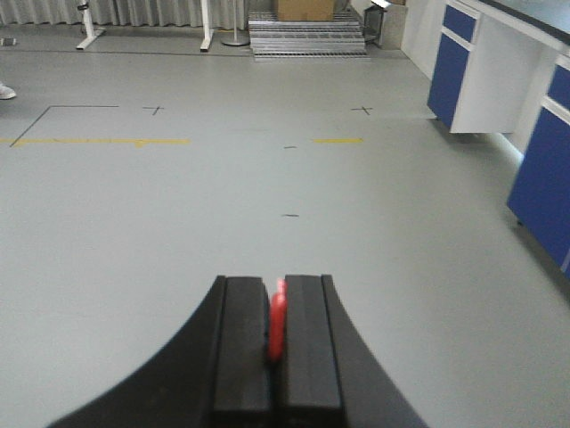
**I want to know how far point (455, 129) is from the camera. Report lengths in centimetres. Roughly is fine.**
Approx. 228 centimetres

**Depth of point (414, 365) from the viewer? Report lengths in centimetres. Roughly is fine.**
Approx. 123 centimetres

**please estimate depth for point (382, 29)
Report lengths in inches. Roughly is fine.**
Approx. 151 inches

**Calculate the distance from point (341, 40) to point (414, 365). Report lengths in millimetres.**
Approx. 3023 millimetres

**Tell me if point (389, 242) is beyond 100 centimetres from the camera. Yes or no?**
Yes

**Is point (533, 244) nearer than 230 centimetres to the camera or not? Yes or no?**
Yes

